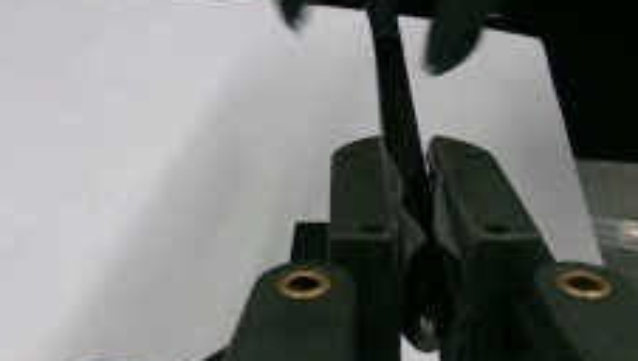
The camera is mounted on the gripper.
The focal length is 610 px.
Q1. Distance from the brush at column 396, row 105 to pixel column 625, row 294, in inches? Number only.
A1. 2.9

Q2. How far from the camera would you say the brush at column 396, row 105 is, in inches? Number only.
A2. 5.3

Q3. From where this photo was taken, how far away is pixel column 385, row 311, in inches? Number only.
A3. 3.4

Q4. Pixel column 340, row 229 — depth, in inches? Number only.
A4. 3.4

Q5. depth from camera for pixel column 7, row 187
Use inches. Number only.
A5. 12.5

